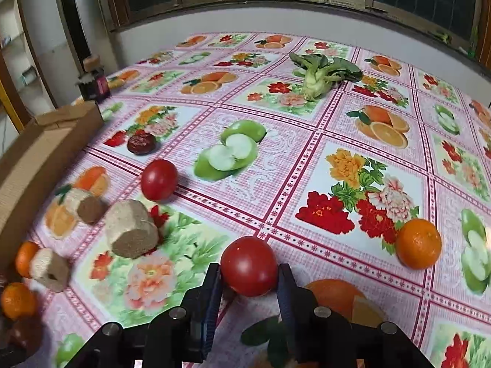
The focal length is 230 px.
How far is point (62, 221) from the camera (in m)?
0.166
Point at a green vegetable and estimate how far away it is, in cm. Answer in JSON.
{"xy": [319, 72], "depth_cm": 24.8}
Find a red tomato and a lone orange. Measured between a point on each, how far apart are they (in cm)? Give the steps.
Red tomato: at (249, 271), depth ≈ 10.6 cm
Lone orange: at (418, 243), depth ≈ 10.9 cm
Difference in the image plane ≈ 10.4 cm
Depth difference = 10.9 − 10.6 = 0.3 cm
Total distance = √(difference in the image plane² + depth difference²) = √(10.4² + 0.3²) = 10.4 cm
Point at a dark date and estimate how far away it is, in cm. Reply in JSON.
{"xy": [140, 143], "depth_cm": 19.4}
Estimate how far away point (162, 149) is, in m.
0.208
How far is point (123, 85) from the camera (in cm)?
35.8
